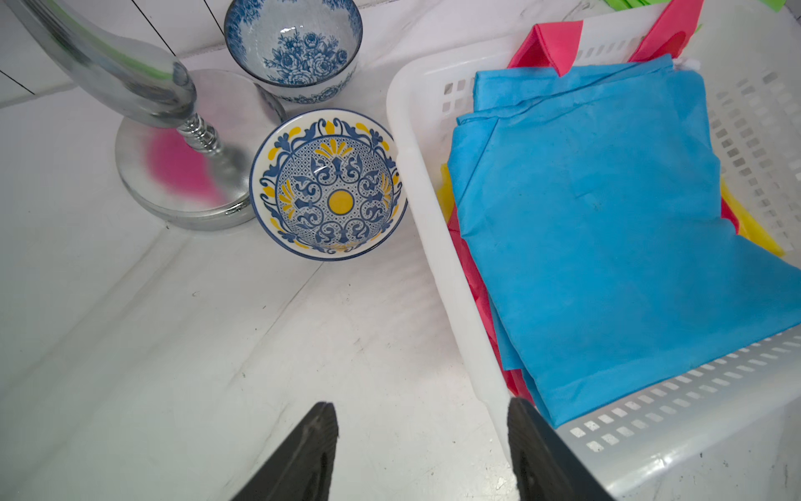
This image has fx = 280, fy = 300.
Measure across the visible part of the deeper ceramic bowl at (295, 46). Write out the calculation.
Actual span ≈ 11.5 cm
Edges: (229, 51), (357, 51)
Span in pixels = 357 − 229 = 128 px
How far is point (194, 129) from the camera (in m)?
0.229
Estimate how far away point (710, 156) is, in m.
0.222
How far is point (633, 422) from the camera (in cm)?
16.4
